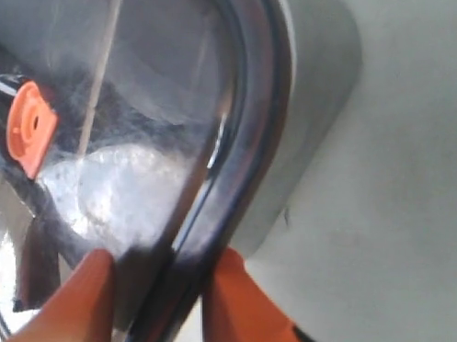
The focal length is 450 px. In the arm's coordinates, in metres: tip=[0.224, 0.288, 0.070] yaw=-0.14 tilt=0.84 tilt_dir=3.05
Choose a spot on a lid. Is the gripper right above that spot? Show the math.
Lid: pixel (130, 99)
Where the gripper would land: (161, 282)
Gap right in the picture ≈ -0.032 m
Gap up in the picture ≈ 0.041 m
Picture right, in the arm's axes = (cos(yaw), sin(yaw)) = (cos(-0.14), sin(-0.14)) = (0.990, -0.140)
Picture up, in the arm's axes = (-sin(yaw), cos(yaw)) = (0.140, 0.990)
Move = gap right × picture right + gap up × picture up = -0.032 × (0.990, -0.140) + 0.041 × (0.140, 0.990) = (-0.026, 0.045) m
Target = tip + move = (0.224, 0.288) + (-0.026, 0.045) = (0.198, 0.333) m
Distance to move = √((-0.026)² + 0.045²) = 0.052 m
Lined up (within 0.02 m)? 0.052 ≥ 0.02, so no
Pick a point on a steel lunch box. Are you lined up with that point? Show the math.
Steel lunch box: pixel (138, 81)
Where the gripper would land: (161, 282)
Gap right in the picture ≈ -0.030 m
Gap up in the picture ≈ 0.046 m
Picture right, in the arm's axes = (cos(yaw), sin(yaw)) = (cos(-0.14), sin(-0.14)) = (0.990, -0.140)
Picture up, in the arm's axes = (-sin(yaw), cos(yaw)) = (0.140, 0.990)
Move = gap right × picture right + gap up × picture up = -0.030 × (0.990, -0.140) + 0.046 × (0.140, 0.990) = (-0.023, 0.050) m
Target = tip + move = (0.224, 0.288) + (-0.023, 0.050) = (0.201, 0.338) m
Distance to move = √((-0.023)² + 0.050²) = 0.055 m
Lined up (within 0.02 m)? 0.055 ≥ 0.02, so no
